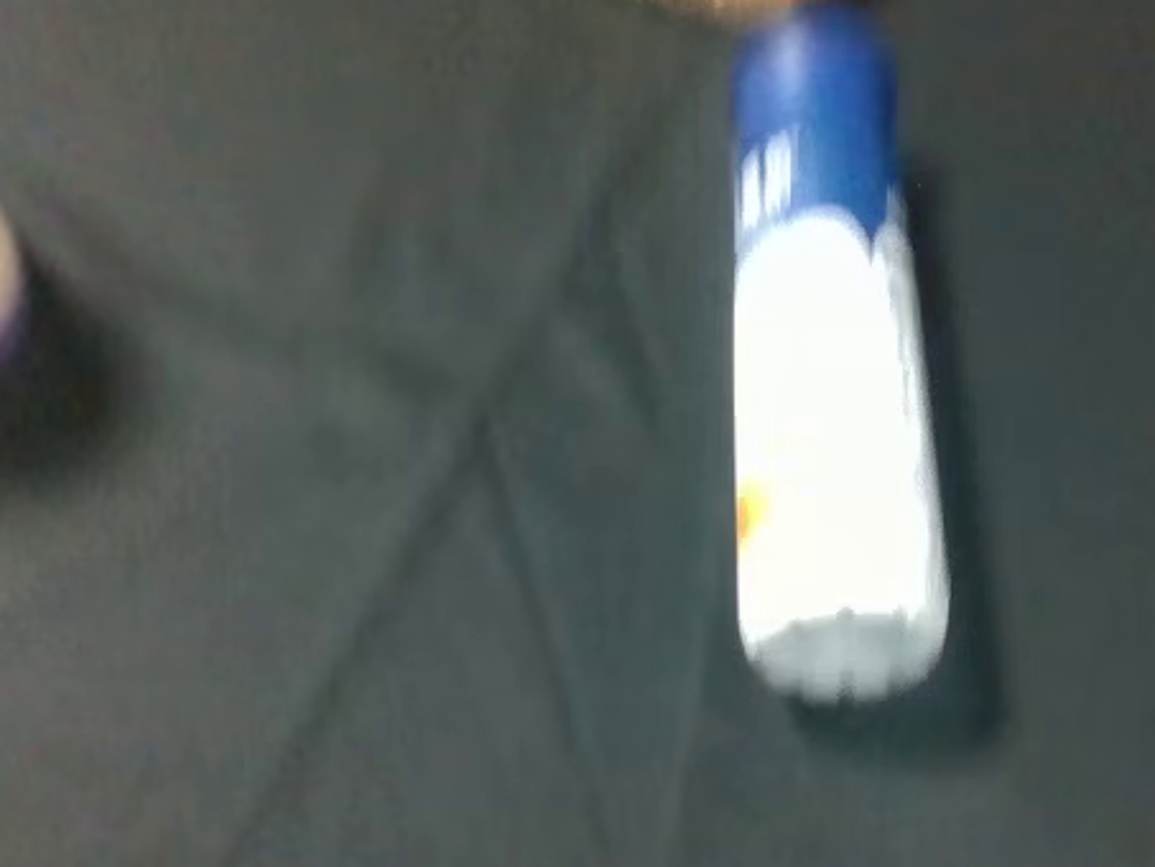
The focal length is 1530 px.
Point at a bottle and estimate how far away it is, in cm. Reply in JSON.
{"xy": [840, 544], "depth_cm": 33.5}
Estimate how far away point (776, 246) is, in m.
0.384
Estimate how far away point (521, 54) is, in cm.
50.7
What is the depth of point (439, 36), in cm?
51.7
